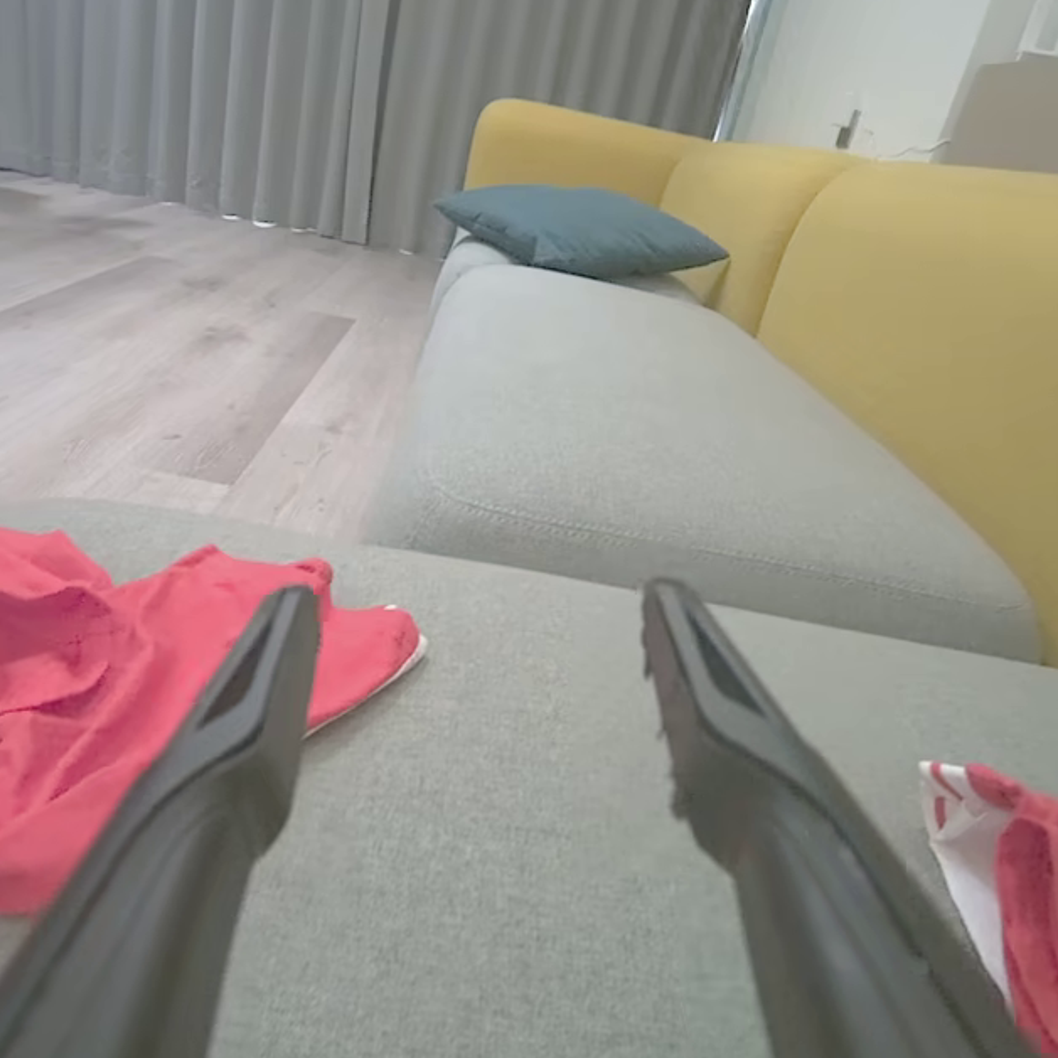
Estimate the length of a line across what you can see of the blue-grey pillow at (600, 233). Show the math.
Real size ≈ 64.5 cm
Endpoints: (439, 202), (725, 258)
Size in pixels = √((725 - 439)² + (258 - 202)²) = 291 px
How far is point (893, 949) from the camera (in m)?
0.060
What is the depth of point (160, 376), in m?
1.681
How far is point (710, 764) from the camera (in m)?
0.080
